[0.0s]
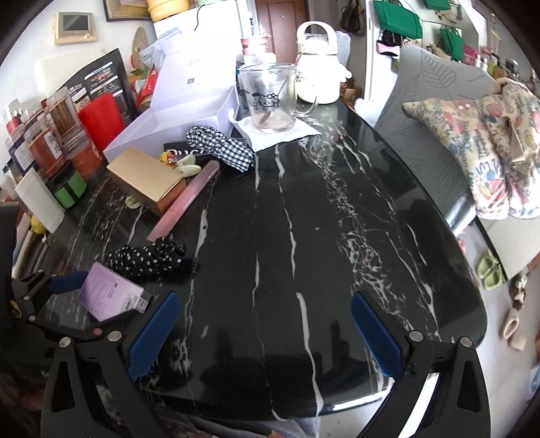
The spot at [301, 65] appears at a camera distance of 323 mm.
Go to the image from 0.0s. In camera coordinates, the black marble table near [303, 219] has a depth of 192 mm.
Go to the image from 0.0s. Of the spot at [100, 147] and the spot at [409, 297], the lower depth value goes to the spot at [409, 297].
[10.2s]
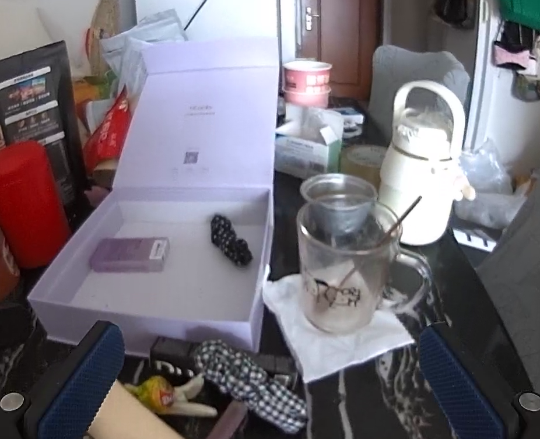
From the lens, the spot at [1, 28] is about 471 mm away.
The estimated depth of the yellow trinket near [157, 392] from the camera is 227 mm.
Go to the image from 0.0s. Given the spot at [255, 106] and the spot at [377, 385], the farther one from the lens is the spot at [255, 106].
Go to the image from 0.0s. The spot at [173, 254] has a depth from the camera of 160 mm.
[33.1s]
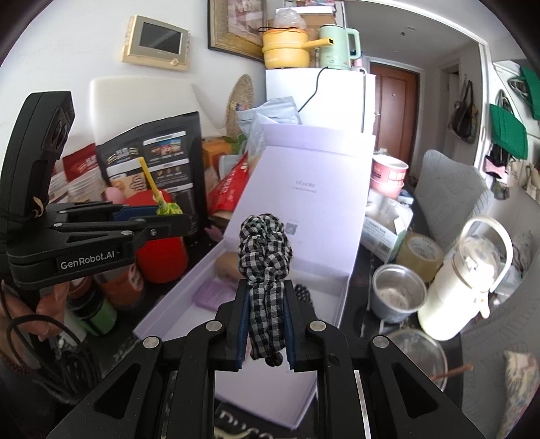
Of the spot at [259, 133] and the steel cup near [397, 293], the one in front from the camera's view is the steel cup near [397, 293].
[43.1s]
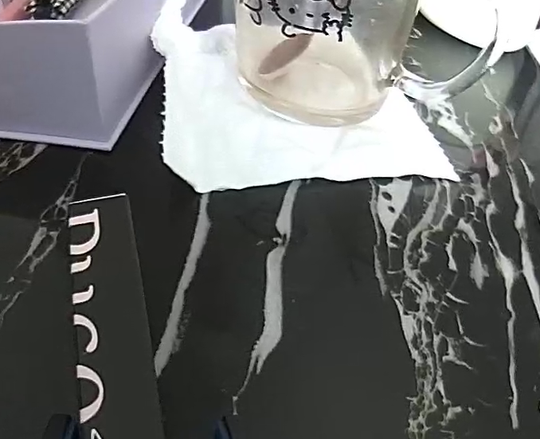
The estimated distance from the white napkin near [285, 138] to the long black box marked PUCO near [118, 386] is 130 mm.
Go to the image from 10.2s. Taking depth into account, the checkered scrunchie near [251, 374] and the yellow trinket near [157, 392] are 69 mm apart.
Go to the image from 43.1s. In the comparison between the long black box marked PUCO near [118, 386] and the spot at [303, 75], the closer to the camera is the long black box marked PUCO near [118, 386].
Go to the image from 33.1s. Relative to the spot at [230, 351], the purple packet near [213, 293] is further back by 238 mm.
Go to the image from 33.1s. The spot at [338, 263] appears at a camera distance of 290 mm.
